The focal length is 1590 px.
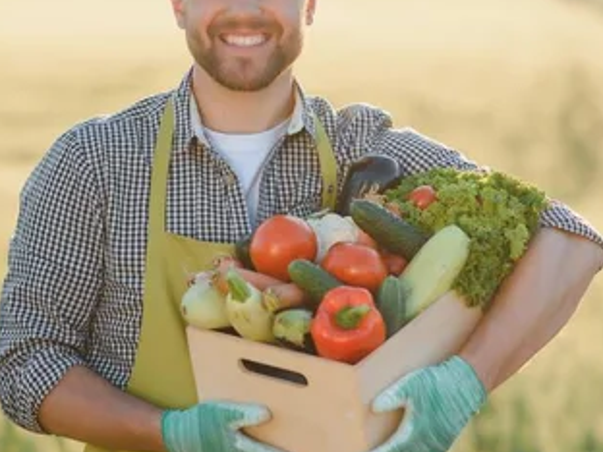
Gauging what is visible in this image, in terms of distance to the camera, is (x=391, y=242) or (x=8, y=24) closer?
(x=391, y=242)

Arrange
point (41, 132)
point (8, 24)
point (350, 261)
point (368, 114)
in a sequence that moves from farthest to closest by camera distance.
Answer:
point (8, 24) → point (41, 132) → point (368, 114) → point (350, 261)

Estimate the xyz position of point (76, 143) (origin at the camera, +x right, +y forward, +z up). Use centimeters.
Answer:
(-38, 273, 14)

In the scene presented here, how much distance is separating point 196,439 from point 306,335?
263 millimetres

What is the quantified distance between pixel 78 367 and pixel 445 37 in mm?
14321

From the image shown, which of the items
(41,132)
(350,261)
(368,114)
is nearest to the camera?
(350,261)

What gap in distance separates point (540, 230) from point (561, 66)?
12298 millimetres

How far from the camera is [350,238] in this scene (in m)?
2.52

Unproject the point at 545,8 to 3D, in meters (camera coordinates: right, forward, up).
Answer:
(3.28, 21.24, 2.92)

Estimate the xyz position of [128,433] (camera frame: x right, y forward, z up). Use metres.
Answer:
(-0.28, 2.61, -0.34)

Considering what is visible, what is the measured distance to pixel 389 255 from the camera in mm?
2546

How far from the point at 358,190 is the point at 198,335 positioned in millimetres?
440

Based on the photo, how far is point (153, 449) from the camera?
2617mm

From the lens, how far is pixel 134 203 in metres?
2.73

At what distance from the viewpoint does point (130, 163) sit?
9.02 ft

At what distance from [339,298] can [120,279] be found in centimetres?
56

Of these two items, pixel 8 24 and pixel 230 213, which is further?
pixel 8 24

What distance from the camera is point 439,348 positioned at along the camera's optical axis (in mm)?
2526

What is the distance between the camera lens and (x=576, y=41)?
16569mm

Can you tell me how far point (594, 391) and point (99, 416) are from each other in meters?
2.18

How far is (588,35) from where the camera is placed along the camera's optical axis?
17.1 m

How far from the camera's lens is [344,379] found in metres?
2.29
